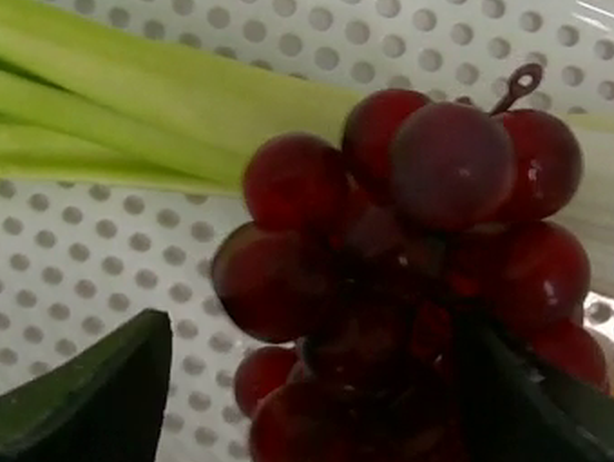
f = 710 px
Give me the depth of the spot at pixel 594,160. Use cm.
15.0 cm
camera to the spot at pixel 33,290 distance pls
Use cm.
23.4 cm
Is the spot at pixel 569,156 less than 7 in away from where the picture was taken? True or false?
true
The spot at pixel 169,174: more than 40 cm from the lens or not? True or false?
false
